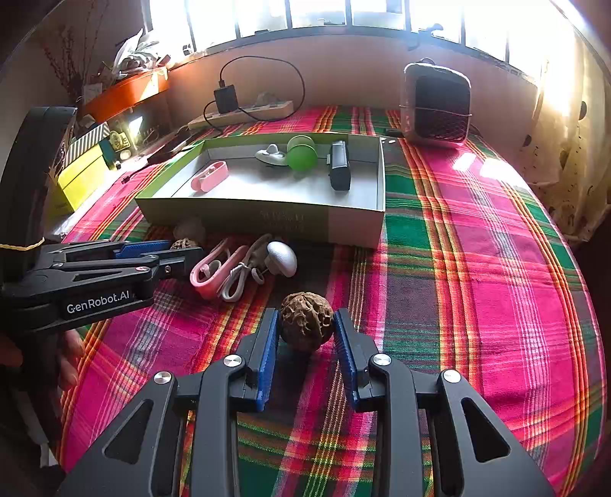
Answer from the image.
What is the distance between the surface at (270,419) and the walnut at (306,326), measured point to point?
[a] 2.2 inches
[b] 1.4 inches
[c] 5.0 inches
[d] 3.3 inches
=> [a]
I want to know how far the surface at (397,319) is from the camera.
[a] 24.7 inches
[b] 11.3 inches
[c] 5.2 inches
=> [c]
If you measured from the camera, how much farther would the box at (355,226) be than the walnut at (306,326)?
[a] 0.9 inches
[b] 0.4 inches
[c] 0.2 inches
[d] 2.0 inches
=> [d]
